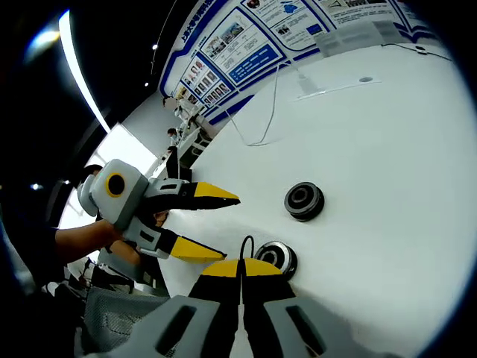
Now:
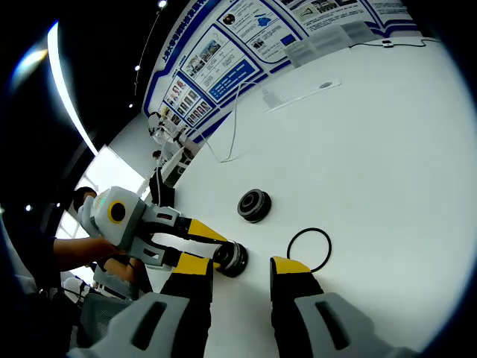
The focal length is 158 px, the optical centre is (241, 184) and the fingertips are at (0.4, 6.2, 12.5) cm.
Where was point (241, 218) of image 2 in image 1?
[287, 214]
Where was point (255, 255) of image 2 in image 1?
[307, 261]
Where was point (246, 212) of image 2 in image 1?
[297, 209]
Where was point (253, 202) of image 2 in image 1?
[307, 198]
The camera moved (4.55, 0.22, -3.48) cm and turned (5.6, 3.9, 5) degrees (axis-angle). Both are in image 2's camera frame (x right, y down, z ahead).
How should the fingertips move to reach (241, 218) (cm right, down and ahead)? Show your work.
Match in image 1: (287, 214)
Lens distortion: small
Without the rotation = (287, 214) rotated by (-5.6, -3.9, -5) degrees = (280, 226)
Disparity in x = 280 − 241 = 39 px
Pixels from centre = 280 − 241 = 39 px
Depth = (focal length × move right − pixels from centre × move ahead) ÷ disparity = (158 × 4.55 − 39 × (-3.48)) ÷ 39 = (718.9 − (-135.72)) ÷ 39 = 854.62 ÷ 39 = 21.9 cm
Right of the camera = (x − centre x) × depth ÷ focal length = (241 − 241) × 21.9 ÷ 158 = 0.0 cm
Down from the camera = (y − centre y) × depth ÷ focal length = (218 − 184) × 21.9 ÷ 158 = 4.7 cm
Offset = (right, down, depth) − fingertips = (0.0, 4.7, 21.9) − (0.4, 6.2, 12.5) = (-0.4, -1.5, 9.4) cm
Is that point where the fingertips would close? no
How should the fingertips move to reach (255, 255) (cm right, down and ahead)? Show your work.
Match in image 1: (307, 261)
Lens distortion: too large to triangulate
Depth by eye ≈ 16.1 cm
Right of the camera ≈ 1.5 cm
Down from the camera ≈ 7.8 cm
Offset = (right, down, depth) − fingertips = (1.5, 7.8, 16.1) − (0.4, 6.2, 12.5) = (1.1, 1.6, 3.6) cm
Is that point where the fingertips would close? no
